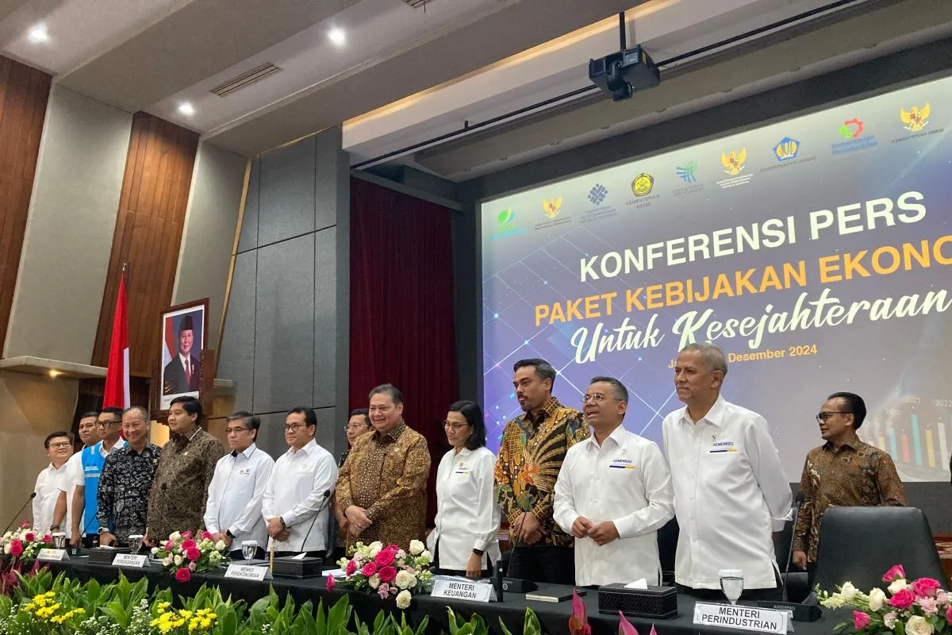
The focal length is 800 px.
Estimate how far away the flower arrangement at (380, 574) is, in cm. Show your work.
Opposite edges: (339, 565), (431, 565)
Actual size ≈ 25.7 cm
Size in pixels = 431 − 339 = 92 px
Depth = focal length × actual size ÷ size in pixels = 800 × 25.7 ÷ 92 = 223.5 cm
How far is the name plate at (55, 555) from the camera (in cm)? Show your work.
Opposite edges: (37, 555), (68, 555)
Actual size ≈ 13.5 cm
Size in pixels = 68 − 37 = 31 px
Depth = focal length × actual size ÷ size in pixels = 800 × 13.5 ÷ 31 = 348.4 cm
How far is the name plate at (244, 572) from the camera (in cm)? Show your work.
Opposite edges: (224, 573), (270, 576)
Actual size ≈ 14.7 cm
Size in pixels = √((270 − 224)² + (576 − 573)²) = 46 px
Depth = focal length × actual size ÷ size in pixels = 800 × 14.7 ÷ 46 = 255.7 cm
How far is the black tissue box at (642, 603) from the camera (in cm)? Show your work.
Opposite edges: (598, 599), (677, 603)
Actual size ≈ 17.8 cm
Size in pixels = √((677 − 598)² + (603 − 599)²) = 79 px
Depth = focal length × actual size ÷ size in pixels = 800 × 17.8 ÷ 79 = 180.3 cm
